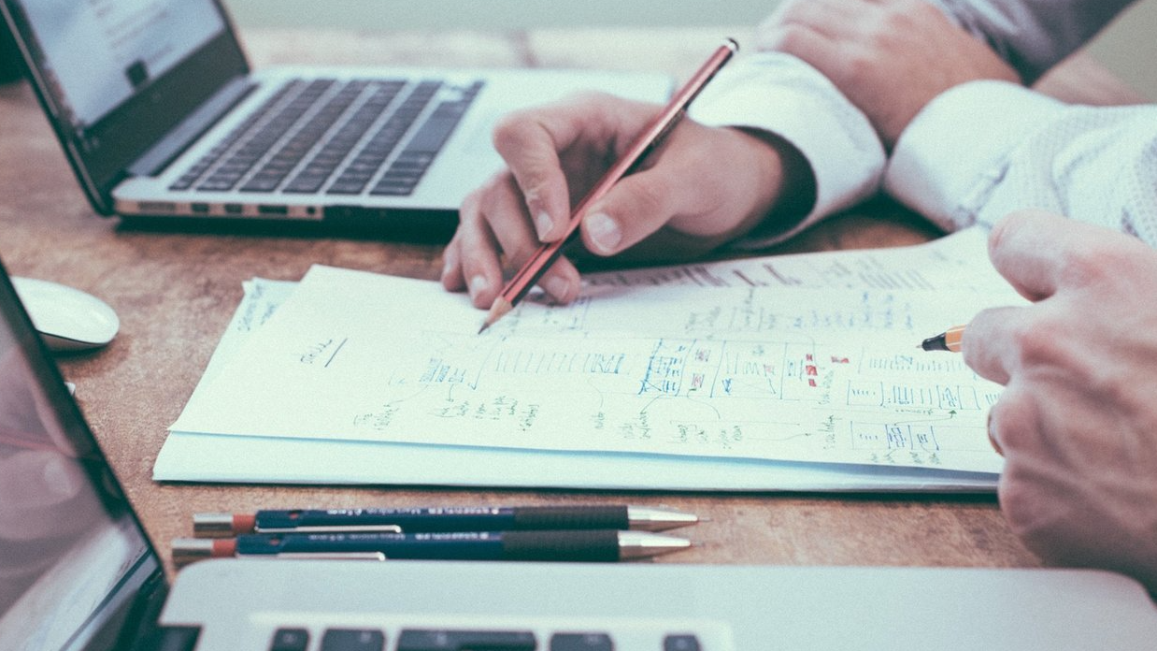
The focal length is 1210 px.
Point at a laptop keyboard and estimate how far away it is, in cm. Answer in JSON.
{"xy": [334, 140], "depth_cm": 60.0}
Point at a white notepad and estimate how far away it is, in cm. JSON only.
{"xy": [608, 383], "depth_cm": 40.2}
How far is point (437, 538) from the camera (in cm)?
32.6
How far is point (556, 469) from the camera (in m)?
0.362
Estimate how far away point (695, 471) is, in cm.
36.1
